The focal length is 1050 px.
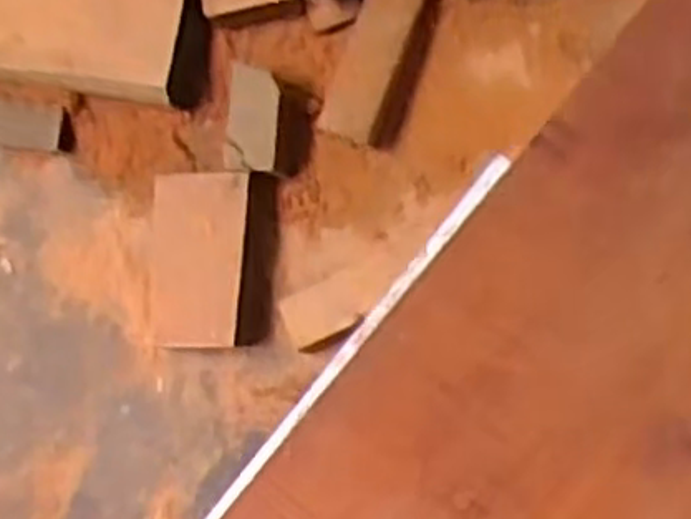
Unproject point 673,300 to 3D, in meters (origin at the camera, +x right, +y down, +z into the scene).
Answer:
(0.148, 0.018, 0.459)

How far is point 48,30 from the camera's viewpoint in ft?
3.932

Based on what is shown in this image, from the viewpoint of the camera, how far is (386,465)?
494 millimetres

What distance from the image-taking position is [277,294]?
3.731 ft

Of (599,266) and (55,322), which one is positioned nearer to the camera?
(599,266)

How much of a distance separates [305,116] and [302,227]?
11.7cm

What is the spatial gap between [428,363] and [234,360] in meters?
0.681

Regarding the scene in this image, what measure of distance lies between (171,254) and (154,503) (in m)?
0.274

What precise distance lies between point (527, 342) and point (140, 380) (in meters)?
0.780

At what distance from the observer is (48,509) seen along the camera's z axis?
1.212 metres

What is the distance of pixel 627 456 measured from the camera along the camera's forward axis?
17.91 inches

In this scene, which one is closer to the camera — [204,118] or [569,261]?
[569,261]

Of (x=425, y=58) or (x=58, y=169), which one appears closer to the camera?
(x=425, y=58)

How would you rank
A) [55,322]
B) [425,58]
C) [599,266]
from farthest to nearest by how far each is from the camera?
[55,322] > [425,58] > [599,266]

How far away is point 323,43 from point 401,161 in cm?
15.4

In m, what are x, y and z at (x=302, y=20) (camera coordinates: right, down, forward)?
(-0.044, -0.255, 1.152)

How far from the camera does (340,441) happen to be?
503mm

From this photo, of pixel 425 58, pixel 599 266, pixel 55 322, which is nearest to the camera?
pixel 599 266

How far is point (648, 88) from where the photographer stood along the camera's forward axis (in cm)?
46.9

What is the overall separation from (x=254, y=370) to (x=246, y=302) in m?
0.077

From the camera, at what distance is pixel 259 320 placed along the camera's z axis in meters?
1.126

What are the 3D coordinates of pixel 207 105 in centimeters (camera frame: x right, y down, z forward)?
(-14.6, -16.6, 117.6)

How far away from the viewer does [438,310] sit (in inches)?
19.39
